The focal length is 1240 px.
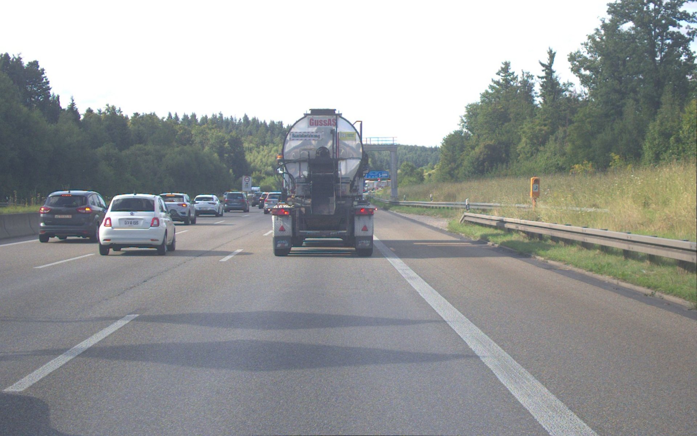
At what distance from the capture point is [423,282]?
20976 millimetres

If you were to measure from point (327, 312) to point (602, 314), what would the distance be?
3.49 metres

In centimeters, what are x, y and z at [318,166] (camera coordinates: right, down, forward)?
(-66, -113, 3009)

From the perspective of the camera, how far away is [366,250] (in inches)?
1178

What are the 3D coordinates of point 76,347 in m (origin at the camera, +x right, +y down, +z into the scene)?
(-2.66, 1.31, 12.26)

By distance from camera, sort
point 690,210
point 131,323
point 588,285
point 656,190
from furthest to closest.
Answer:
point 656,190, point 690,210, point 588,285, point 131,323

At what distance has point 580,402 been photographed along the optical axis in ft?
29.9

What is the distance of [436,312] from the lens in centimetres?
1591

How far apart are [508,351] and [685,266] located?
10.3 metres

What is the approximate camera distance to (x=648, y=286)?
20009 millimetres

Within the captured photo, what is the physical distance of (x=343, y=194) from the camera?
97.9ft

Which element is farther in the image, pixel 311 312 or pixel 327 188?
pixel 327 188

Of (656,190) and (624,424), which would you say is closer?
(624,424)

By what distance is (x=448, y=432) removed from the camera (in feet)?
26.6

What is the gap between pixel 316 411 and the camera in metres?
8.70

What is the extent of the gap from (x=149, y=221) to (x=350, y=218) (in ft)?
15.6

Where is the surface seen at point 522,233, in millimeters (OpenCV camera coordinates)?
(5523, 630, 38871)

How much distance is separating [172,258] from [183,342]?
637 inches

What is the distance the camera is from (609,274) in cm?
2297

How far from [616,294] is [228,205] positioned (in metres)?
61.5

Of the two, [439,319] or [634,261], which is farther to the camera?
[634,261]

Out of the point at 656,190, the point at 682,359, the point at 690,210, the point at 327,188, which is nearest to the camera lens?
the point at 682,359

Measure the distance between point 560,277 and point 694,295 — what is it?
16.8ft
